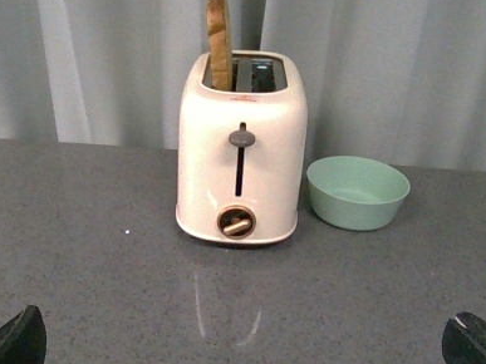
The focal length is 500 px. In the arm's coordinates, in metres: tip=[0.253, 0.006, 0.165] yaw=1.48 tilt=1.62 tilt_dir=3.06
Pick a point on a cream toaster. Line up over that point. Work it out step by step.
Cream toaster: pixel (243, 148)
Spot straight below the gripper: below the image
Gap right in the image ≈ 0.038 m
Gap up in the image ≈ 0.369 m
Image right, in the arm's axes = (cos(yaw), sin(yaw)) = (cos(1.48), sin(1.48)) = (0.091, 0.996)
Image up, in the arm's axes = (-sin(yaw), cos(yaw)) = (-0.996, 0.091)
Move = gap right × image right + gap up × image up = 0.038 × (0.091, 0.996) + 0.369 × (-0.996, 0.091) = (-0.364, 0.071) m
Target = tip + move = (0.253, 0.006) + (-0.364, 0.071) = (-0.111, 0.077) m
Distance to move = √((-0.364)² + 0.071²) = 0.371 m
Lined up to begin with (within 0.02 m)? 0.371 ≥ 0.02, so no
